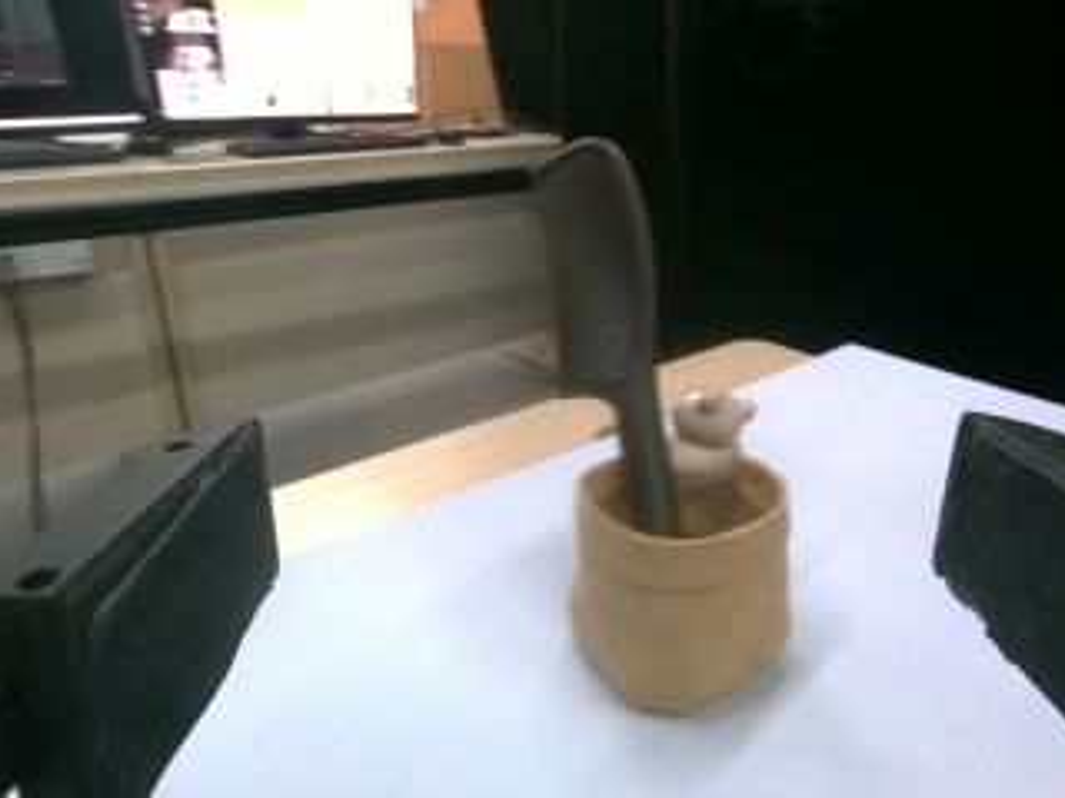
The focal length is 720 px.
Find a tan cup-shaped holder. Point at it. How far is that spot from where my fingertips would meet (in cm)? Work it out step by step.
Where the fingertips would meet: at (594, 447), depth ≈ 11.4 cm
Tan cup-shaped holder: at (680, 616), depth ≈ 24.2 cm
Ahead = object depth - fingertip depth = 24.2 - 11.4 = 12.8 cm
Right of the fingertips ≈ 4.0 cm
Down from the fingertips ≈ 6.6 cm
Straight-line distance = √(ahead² + right² + down²) = √(12.8² + 4.0² + 6.6²) = 14.9 cm
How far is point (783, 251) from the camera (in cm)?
115.6
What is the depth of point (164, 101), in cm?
145.5
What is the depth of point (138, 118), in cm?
144.0
